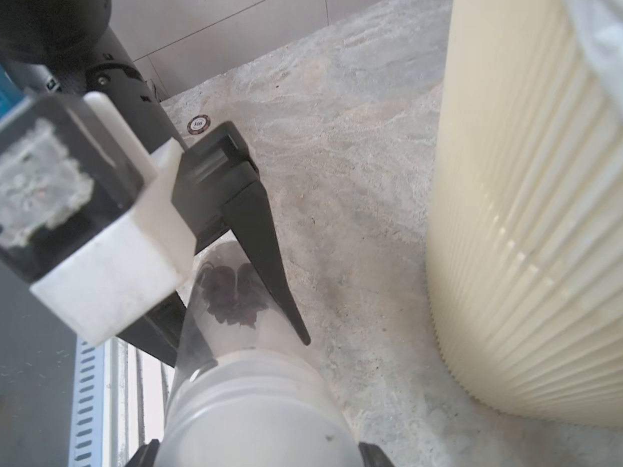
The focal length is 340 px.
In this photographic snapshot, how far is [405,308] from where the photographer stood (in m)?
0.346

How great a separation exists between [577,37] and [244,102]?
1.787 feet

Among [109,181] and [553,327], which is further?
[553,327]

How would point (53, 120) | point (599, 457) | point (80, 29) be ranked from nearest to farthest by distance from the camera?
point (53, 120) → point (80, 29) → point (599, 457)

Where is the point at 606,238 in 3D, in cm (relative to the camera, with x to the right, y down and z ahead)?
(7.5, 0.2, 10.2)

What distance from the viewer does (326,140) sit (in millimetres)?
493

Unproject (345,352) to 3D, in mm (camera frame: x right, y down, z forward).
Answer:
(31, 110, 330)

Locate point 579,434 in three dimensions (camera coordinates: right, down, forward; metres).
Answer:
(0.198, 0.142, 0.276)

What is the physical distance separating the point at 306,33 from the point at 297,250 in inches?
18.68

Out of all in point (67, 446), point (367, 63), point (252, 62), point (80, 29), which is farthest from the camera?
point (252, 62)

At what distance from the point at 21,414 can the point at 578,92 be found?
1.673 feet

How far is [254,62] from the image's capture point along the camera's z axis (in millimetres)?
633

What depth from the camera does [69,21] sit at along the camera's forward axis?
0.421 feet

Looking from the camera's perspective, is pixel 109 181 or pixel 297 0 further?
pixel 297 0

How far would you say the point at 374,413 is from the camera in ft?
0.975

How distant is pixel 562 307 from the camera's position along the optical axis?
13.2 centimetres

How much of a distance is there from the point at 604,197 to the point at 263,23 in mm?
685

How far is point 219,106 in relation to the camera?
58.1 centimetres

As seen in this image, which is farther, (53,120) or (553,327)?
(553,327)

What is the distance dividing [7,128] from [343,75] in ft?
1.828

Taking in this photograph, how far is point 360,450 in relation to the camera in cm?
9.0

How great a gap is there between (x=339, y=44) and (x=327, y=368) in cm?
50.8

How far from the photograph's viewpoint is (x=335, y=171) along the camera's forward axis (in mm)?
459
